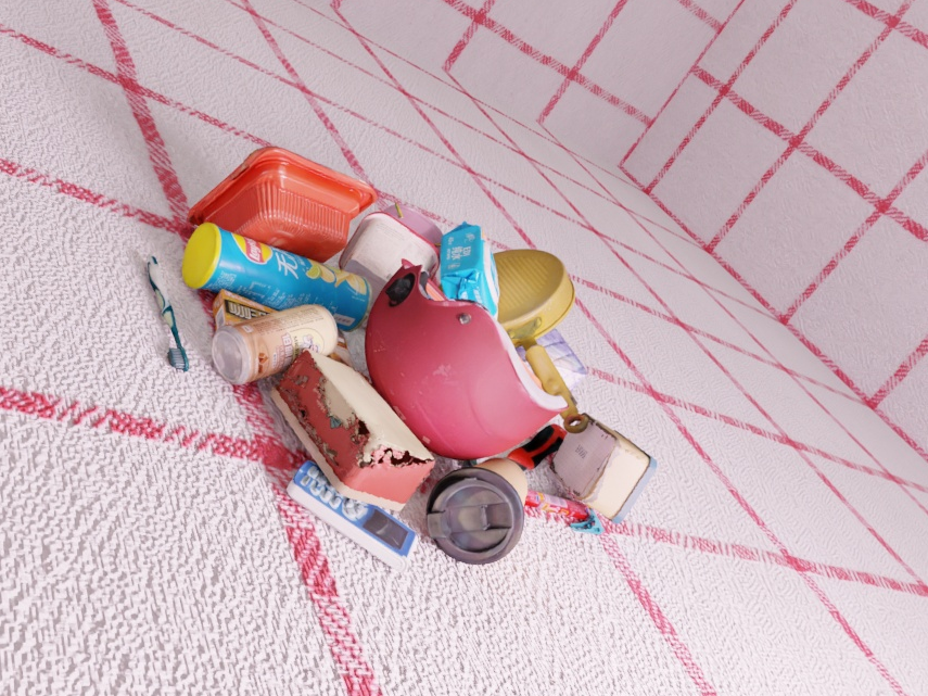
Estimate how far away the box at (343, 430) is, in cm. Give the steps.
Edge pixels: (290, 365), (408, 499)
Real size across the view ≈ 16.6 cm
Size in the image = √((408 - 290)² + (499 - 365)²) = 179 px
Focal length ≈ 1000 px
Distance from the camera = focal length · real size / size in the image = 1000 · 16.6 / 179 = 92.7 cm
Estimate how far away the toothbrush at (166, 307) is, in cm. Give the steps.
Edge pixels: (149, 255), (182, 371)
Real size across the view ≈ 11.7 cm
Size in the image = √((182 - 149)² + (371 - 255)²) = 121 px
Distance from the camera = focal length · real size / size in the image = 1000 · 11.7 / 121 = 96.7 cm
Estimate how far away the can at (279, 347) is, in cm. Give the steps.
Edge pixels: (212, 361), (337, 326)
Real size across the view ≈ 12.6 cm
Size in the image = √((337 - 212)² + (361 - 326)²) = 130 px
Distance from the camera = focal length · real size / size in the image = 1000 · 12.6 / 130 = 96.9 cm
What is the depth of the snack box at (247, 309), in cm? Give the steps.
Edge pixels: (211, 307), (348, 343)
Real size across the view ≈ 14.9 cm
Size in the image = √((348 - 211)² + (343 - 307)²) = 142 px
Distance from the camera = focal length · real size / size in the image = 1000 · 14.9 / 142 = 104.9 cm
